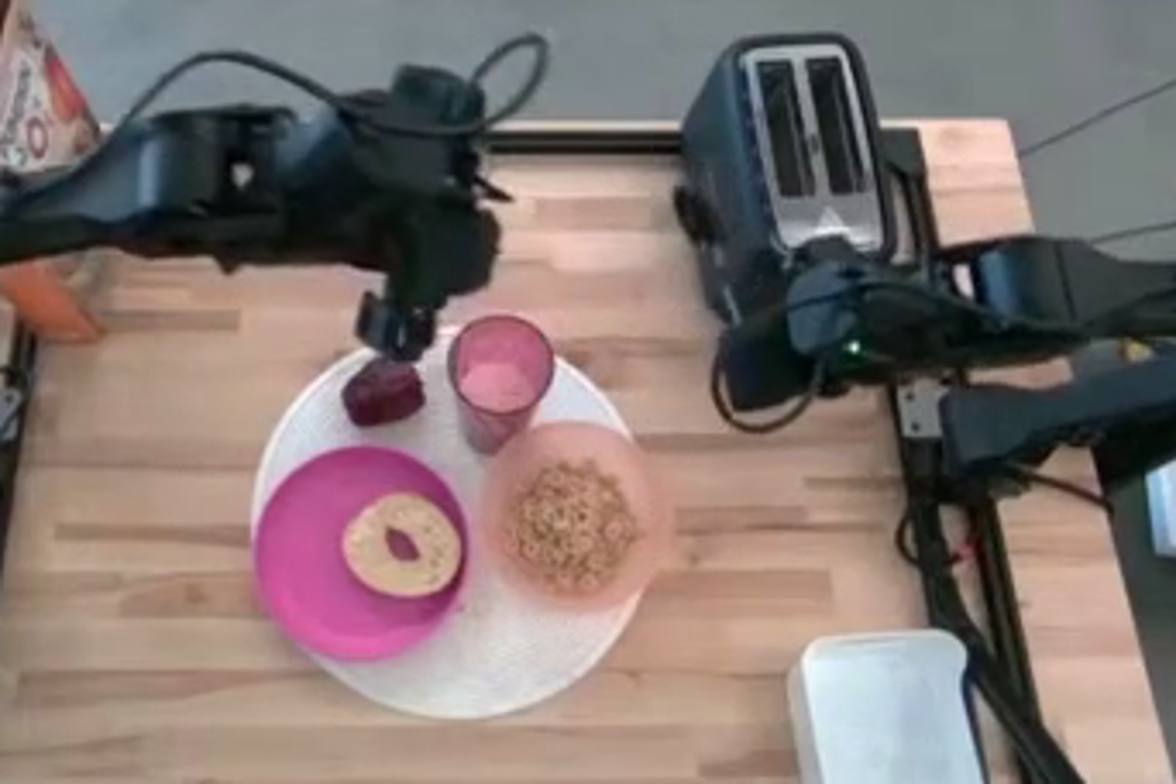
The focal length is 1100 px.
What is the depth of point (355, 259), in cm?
66.9
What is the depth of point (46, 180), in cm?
61.4
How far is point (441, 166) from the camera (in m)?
0.706
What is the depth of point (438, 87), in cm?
67.6
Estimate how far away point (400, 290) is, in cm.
72.7
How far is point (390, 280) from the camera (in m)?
0.723
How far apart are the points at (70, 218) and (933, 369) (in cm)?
55.7
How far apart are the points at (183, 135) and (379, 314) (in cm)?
19.3
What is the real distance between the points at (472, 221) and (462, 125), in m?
0.071
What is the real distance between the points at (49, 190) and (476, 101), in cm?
25.7
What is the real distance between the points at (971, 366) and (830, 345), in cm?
9.6
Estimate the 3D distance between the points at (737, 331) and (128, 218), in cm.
42.5
